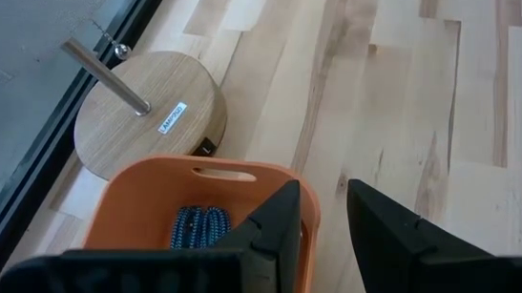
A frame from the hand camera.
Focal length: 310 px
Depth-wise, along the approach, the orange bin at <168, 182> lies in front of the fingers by 11.3 centimetres.
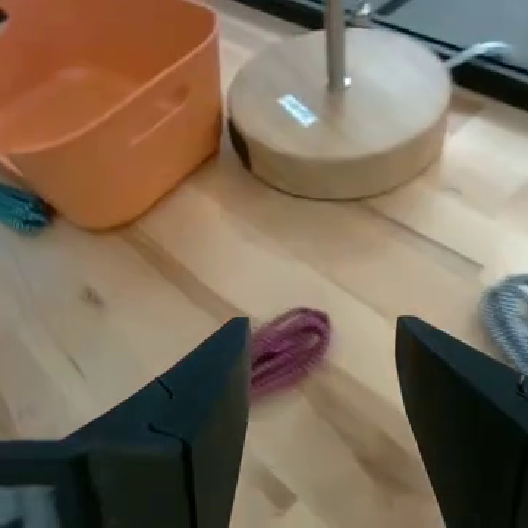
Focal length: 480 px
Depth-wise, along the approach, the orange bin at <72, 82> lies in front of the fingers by 32.0 centimetres.
